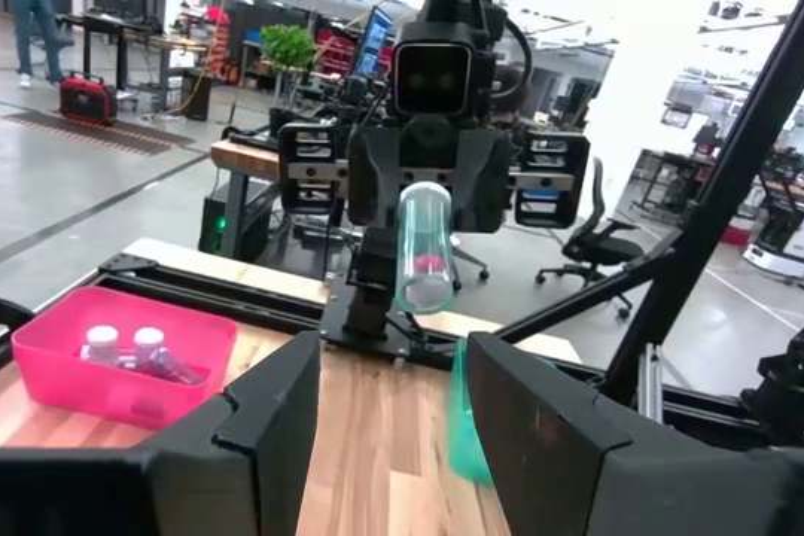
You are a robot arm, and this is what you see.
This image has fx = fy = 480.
The white round cap @ (148, 337): left or right of the hand?
Left, as far as I can tell.

The bottle @ (425, 285): left or right of the hand?
Right, as far as I can tell.

The pink bin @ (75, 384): left or right of the hand?
Left, as far as I can tell.

What advance is still needed to bring the fingertips level with the white round cap @ (148, 337)?
0.339 m or so.

What is the forward (approach-axis) distance from the jaw tips to the pink bin?
About 0.285 m, forward only.

How far forward along the approach axis does the bottle @ (425, 285) sit relative to the gripper's fingertips?
Close to 0.076 m.

